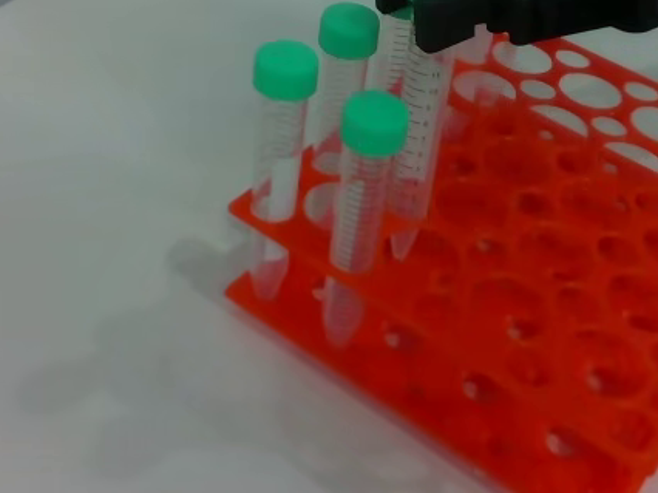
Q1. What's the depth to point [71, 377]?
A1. 335 mm

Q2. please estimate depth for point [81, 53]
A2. 468 mm

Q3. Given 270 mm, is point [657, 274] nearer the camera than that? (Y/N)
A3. N

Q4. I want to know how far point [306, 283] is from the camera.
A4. 360 mm

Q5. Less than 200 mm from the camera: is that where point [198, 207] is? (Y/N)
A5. N

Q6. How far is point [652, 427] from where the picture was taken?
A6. 293 mm

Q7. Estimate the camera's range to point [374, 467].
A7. 324 mm

